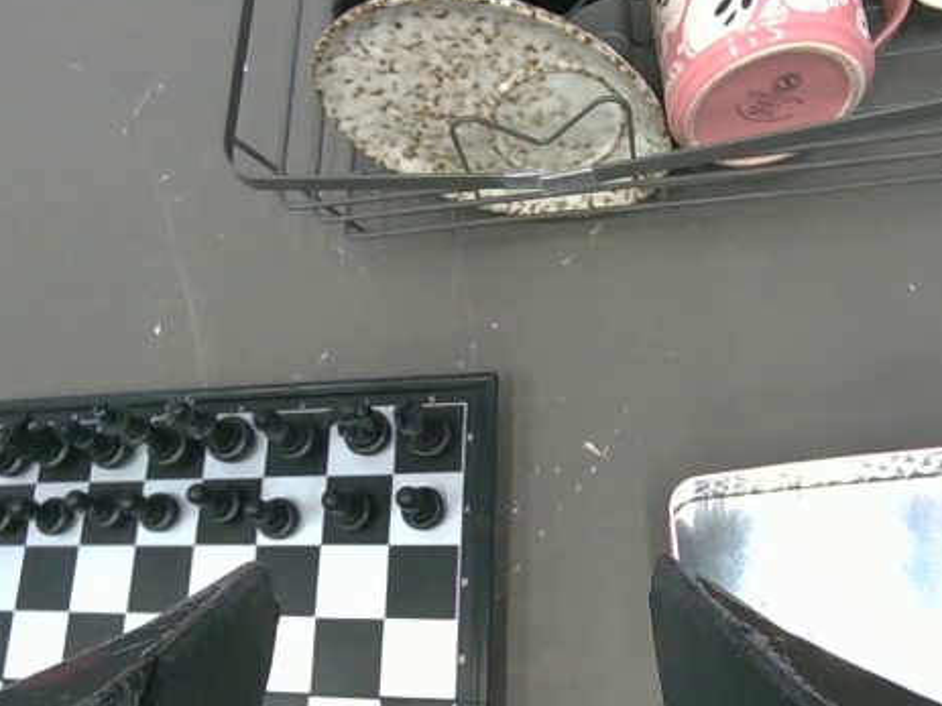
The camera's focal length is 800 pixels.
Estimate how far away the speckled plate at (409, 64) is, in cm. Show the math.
Physical span ~ 14.9 cm
Edge pixels: (314, 79), (645, 84)
Span in the image = sqrt((645 - 314)**2 + (84 - 79)**2) = 331 px
Depth = focal length * physical span / span in the image = 800 * 14.9 / 331 = 36.0 cm
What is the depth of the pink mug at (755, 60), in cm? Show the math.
Physical span ~ 8.6 cm
Edge pixels: (662, 60), (875, 60)
Span in the image = 875 - 662 = 213 px
Depth = focal length * physical span / span in the image = 800 * 8.6 / 213 = 32.3 cm
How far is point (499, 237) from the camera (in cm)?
44.0
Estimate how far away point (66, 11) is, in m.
0.568
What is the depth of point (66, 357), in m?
0.488
